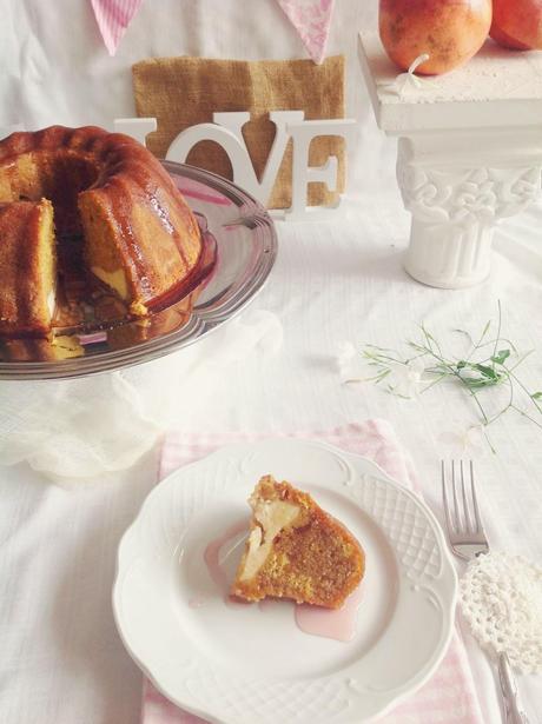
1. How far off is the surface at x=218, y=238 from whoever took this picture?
101.2 centimetres.
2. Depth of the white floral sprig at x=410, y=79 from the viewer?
99.9 centimetres.
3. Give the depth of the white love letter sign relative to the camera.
120.0 centimetres.
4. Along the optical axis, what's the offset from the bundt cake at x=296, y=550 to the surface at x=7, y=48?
36.2 centimetres.
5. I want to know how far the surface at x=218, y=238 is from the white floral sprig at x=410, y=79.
21.5 centimetres.
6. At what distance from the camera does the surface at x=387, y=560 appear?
80.2 centimetres.
